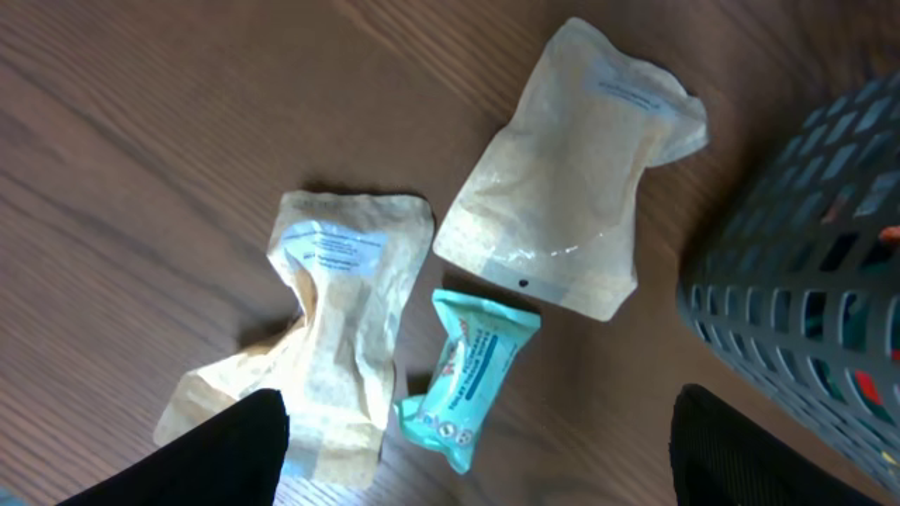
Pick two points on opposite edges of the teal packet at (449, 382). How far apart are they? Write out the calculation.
Actual size ≈ 11.8 cm
Endpoints: (419, 445), (490, 301)
Apparent size = √((490 - 419)² + (445 - 301)²) = 161 px
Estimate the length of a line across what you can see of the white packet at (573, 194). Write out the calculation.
Actual size ≈ 20.6 cm
Endpoints: (517, 290), (650, 65)
Apparent size = √((650 - 517)² + (290 - 65)²) = 261 px
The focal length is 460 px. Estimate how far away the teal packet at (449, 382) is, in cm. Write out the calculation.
Depth = focal length × actual size / apparent size = 460 × 11.8 / 161 = 33.7 cm
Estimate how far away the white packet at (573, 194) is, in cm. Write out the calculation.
Depth = focal length × actual size / apparent size = 460 × 20.6 / 261 = 36.3 cm
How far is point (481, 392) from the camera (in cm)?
32.7
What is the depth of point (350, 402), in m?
0.34
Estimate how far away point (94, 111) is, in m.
0.35
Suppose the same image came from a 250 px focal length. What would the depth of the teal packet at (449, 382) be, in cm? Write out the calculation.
Depth = focal length × actual size / apparent size = 250 × 11.8 / 161 = 18.3 cm
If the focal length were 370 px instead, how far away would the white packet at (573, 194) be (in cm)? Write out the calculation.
Depth = focal length × actual size / apparent size = 370 × 20.6 / 261 = 29.2 cm
